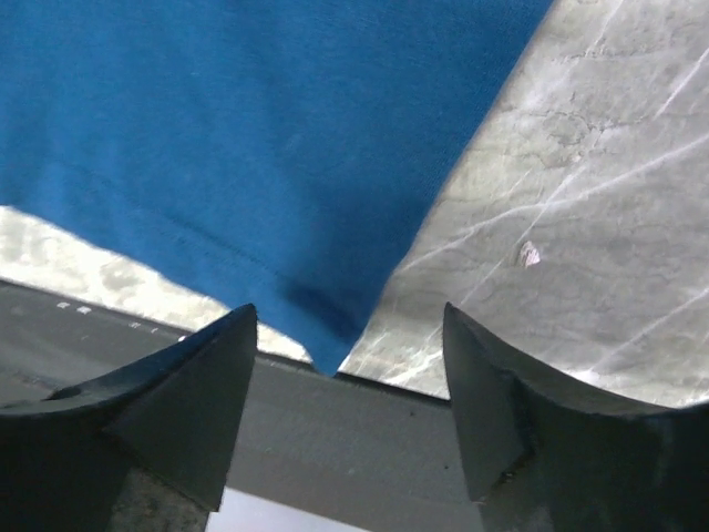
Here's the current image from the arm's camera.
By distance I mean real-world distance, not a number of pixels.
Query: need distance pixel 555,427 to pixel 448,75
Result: The segment joining pixel 555,427 and pixel 448,75 has a length of 8.4 cm.
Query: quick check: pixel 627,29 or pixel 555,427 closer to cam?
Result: Of the two, pixel 627,29 and pixel 555,427, the one nearest the camera is pixel 555,427.
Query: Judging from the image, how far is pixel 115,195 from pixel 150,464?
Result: The estimated distance from pixel 150,464 to pixel 115,195 is 11.0 cm.
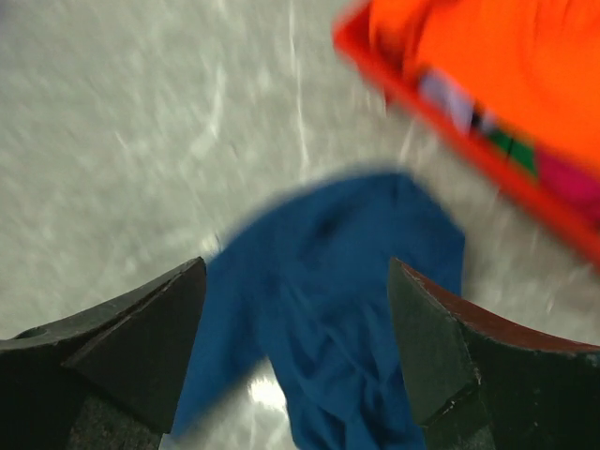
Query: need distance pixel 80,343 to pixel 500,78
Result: The segment joining pixel 80,343 and pixel 500,78 has a length of 31.9 cm.
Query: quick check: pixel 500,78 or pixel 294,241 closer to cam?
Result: Of the two, pixel 500,78 and pixel 294,241, the one nearest the camera is pixel 500,78.
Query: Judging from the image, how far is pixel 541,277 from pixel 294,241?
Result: The estimated distance from pixel 294,241 to pixel 541,277 is 22.4 cm.
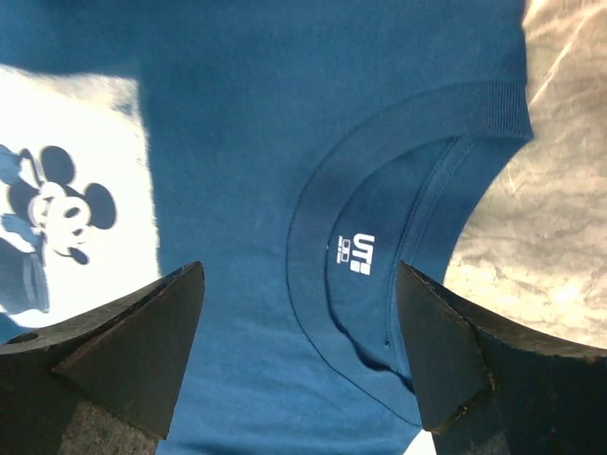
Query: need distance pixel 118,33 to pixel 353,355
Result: The segment joining pixel 118,33 and pixel 353,355 has a length of 21.4 cm.
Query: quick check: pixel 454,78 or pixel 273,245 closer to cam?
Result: Of the two, pixel 454,78 and pixel 273,245, the one nearest the camera is pixel 454,78.
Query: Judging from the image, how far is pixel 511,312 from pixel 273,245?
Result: The estimated distance from pixel 273,245 to pixel 511,312 is 12.9 cm.
